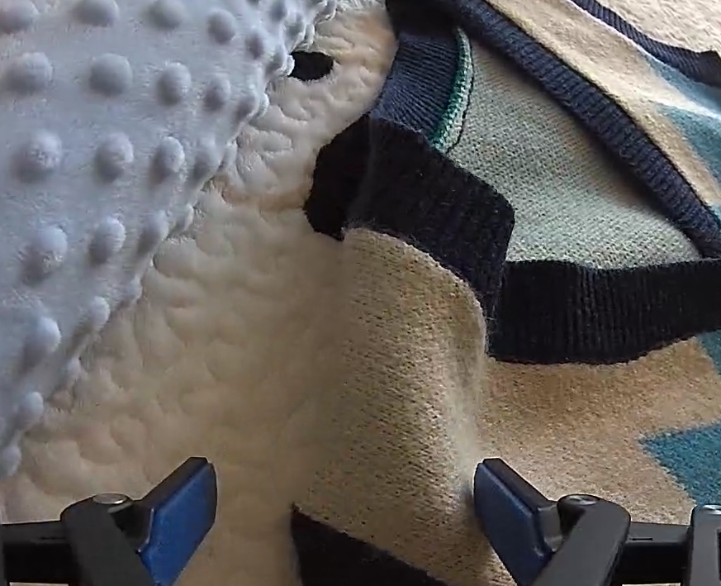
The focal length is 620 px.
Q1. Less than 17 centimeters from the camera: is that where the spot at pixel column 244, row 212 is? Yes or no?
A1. No.

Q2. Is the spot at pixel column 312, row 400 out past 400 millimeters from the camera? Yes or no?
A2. No.

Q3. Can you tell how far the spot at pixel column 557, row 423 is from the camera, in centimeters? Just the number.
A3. 19.7

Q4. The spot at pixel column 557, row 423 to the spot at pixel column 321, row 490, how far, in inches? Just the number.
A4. 3.2

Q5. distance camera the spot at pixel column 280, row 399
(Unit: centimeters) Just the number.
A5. 19.4

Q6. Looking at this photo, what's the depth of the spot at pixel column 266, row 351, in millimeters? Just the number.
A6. 202

